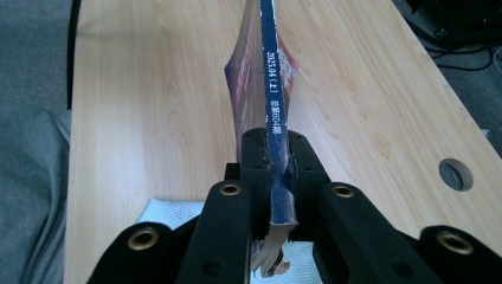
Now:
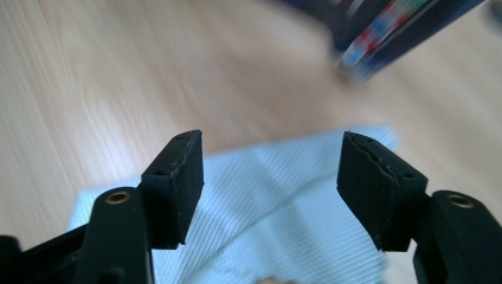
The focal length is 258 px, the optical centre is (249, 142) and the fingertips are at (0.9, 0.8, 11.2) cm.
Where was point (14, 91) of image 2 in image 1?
[132, 130]
